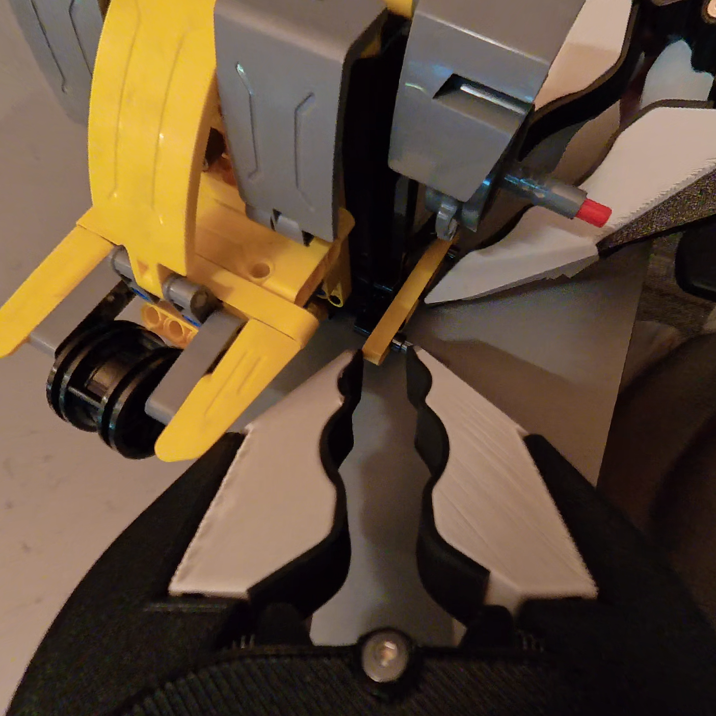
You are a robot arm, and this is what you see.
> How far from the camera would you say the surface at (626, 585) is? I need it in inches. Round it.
2 inches
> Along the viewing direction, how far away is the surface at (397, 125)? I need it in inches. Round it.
3 inches
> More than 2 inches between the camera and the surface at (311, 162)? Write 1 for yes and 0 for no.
1
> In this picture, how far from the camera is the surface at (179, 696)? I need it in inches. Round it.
2 inches
